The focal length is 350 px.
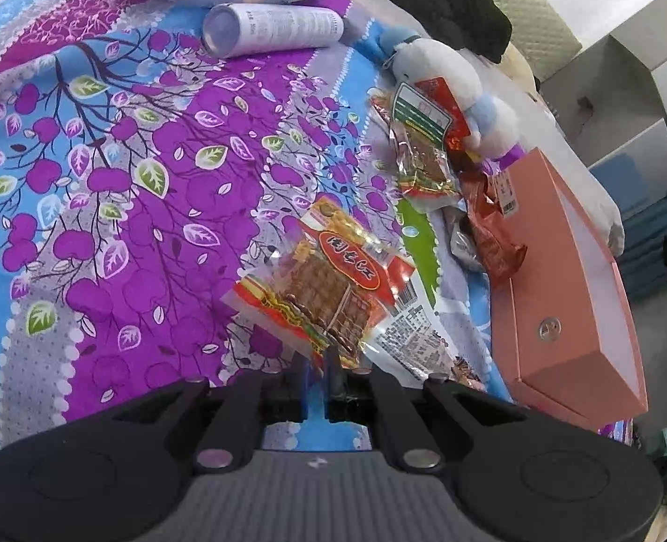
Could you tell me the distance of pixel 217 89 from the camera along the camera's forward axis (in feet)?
0.821

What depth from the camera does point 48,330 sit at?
127 mm

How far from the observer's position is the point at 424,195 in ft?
1.162

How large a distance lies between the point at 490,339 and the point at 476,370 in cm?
6.0

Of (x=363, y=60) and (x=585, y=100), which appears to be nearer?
(x=363, y=60)

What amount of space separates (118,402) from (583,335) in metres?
0.348

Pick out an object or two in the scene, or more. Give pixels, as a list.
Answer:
- clear window (328, 283)

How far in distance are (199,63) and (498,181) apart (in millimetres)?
411

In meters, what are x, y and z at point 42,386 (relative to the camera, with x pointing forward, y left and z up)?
(0.119, 0.139, -0.056)

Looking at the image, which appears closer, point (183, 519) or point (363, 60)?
point (183, 519)

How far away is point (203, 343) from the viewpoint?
177 millimetres

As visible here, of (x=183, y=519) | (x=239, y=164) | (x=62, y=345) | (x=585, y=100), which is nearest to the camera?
(x=183, y=519)

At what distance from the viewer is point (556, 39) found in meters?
1.402

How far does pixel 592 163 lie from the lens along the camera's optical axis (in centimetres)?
165.8

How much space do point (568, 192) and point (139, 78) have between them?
1.877ft

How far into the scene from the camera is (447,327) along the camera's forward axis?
0.308 m

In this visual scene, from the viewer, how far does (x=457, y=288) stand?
0.343 meters

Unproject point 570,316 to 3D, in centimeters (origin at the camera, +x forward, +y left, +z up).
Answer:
(27.3, -22.3, -4.2)
